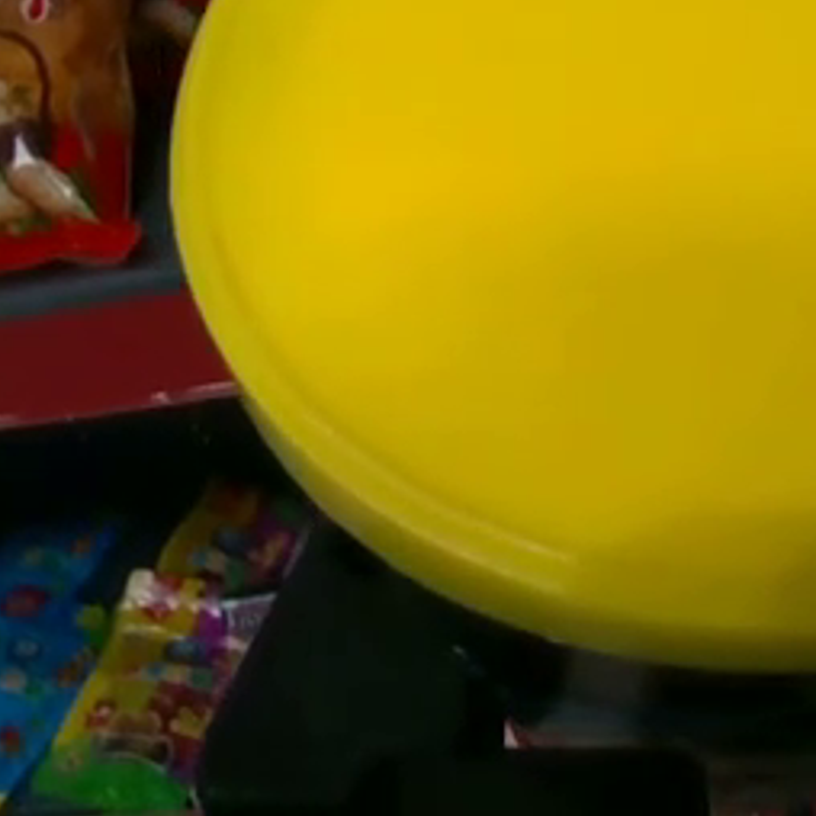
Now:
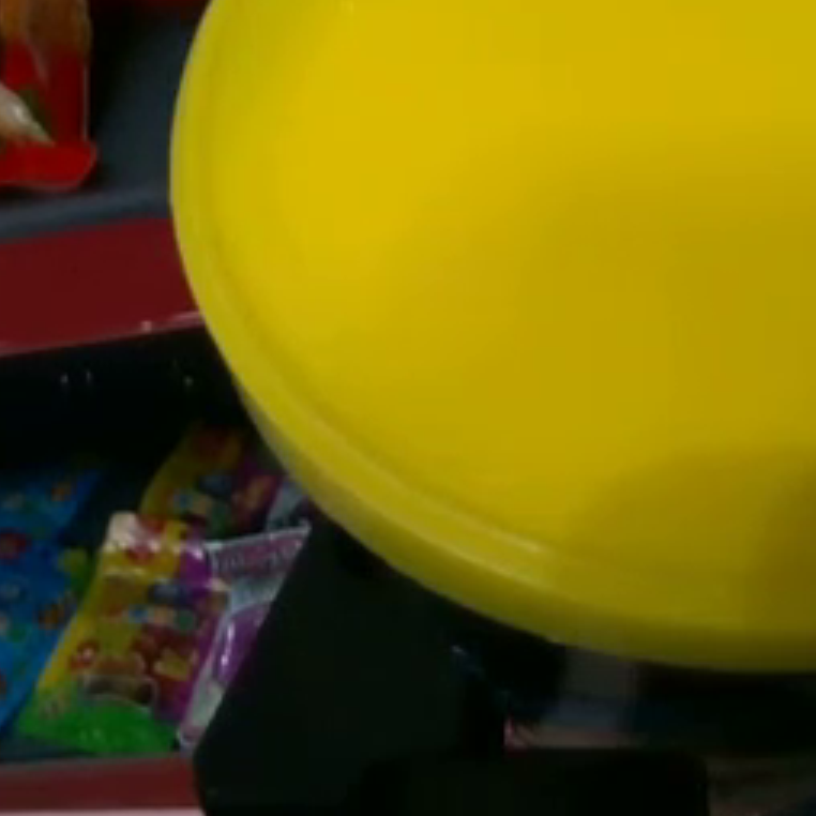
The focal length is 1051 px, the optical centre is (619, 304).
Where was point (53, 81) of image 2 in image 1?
[99, 162]
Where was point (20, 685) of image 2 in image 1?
[37, 743]
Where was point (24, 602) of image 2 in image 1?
[41, 659]
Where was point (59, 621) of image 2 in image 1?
[76, 679]
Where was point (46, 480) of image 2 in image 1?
[67, 535]
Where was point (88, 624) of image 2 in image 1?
[105, 682]
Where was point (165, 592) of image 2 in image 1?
[182, 650]
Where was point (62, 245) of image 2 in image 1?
[106, 318]
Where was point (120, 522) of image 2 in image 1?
[138, 579]
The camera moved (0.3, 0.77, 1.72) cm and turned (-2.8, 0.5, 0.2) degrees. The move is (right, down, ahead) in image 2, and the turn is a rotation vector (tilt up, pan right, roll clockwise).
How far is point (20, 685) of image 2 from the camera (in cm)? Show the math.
Match in image 1: (37, 743)
Lens distortion: small
With the camera's turn undone = (37, 743) rotated by (2.8, -0.5, -0.2) degrees = (38, 688)
Shift in x = 38 − 20 = 18 px
Pixels from centre = 38 − 619 = -581 px
Depth = (focal length × move right − pixels from centre × move ahead) ÷ shift = (1051 × 0.3 − (-581) × 1.72) ÷ 18 = (315.3 − (-999.32)) ÷ 18 = 1314.62 ÷ 18 = 73.0 cm
